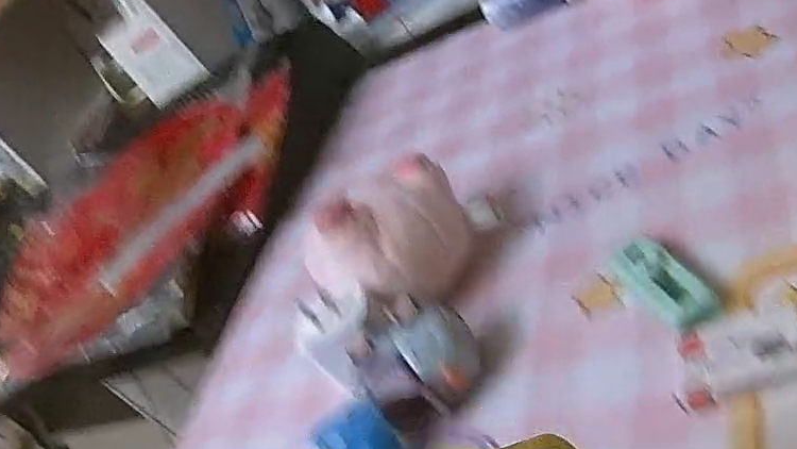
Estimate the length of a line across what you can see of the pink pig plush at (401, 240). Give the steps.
Physical span ≈ 8.8 cm
Edge pixels: (322, 288), (461, 205)
Span in the image = √((461 − 322)² + (288 − 205)²) = 162 px
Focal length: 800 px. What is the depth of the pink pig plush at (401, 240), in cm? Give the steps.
Depth = focal length × physical span ÷ span in the image = 800 × 8.8 ÷ 162 = 43.5 cm
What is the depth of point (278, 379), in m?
0.509
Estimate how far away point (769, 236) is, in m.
0.338
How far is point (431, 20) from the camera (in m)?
0.764
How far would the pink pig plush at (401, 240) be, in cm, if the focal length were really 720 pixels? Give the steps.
Depth = focal length × physical span ÷ span in the image = 720 × 8.8 ÷ 162 = 39.1 cm
